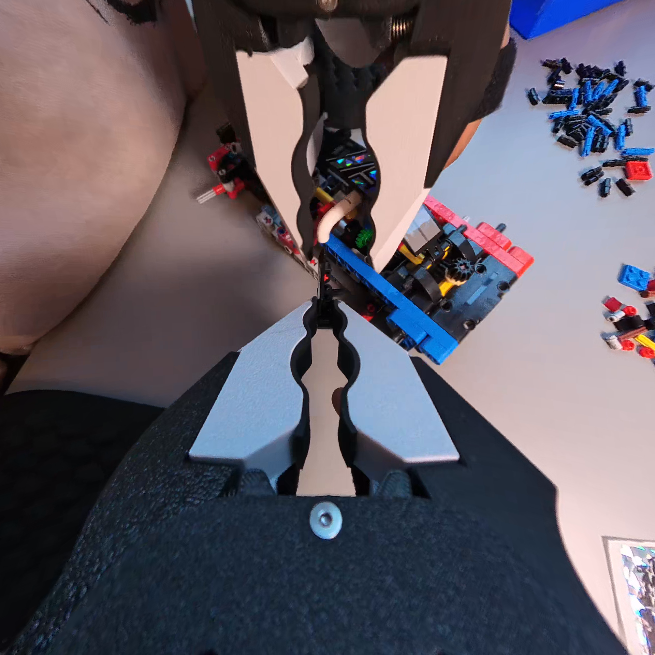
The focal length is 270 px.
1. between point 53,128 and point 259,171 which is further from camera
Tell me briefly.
For point 53,128 versus point 259,171, the deeper object is point 53,128.
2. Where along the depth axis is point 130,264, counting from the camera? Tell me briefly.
The range from the camera to point 130,264 is 8.6 inches.
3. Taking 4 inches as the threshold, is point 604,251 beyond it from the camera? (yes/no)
yes
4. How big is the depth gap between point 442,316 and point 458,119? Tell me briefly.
Taking point 458,119 as the reference, point 442,316 is farther away by 2.5 inches.
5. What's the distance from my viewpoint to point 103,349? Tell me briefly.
Along the camera's viewing axis, point 103,349 is 7.9 inches out.
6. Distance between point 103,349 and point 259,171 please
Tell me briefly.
Taking depth into account, point 103,349 and point 259,171 are 6.8 inches apart.
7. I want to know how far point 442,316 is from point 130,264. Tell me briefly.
The real-world distance between point 442,316 and point 130,264 is approximately 9.2 inches.
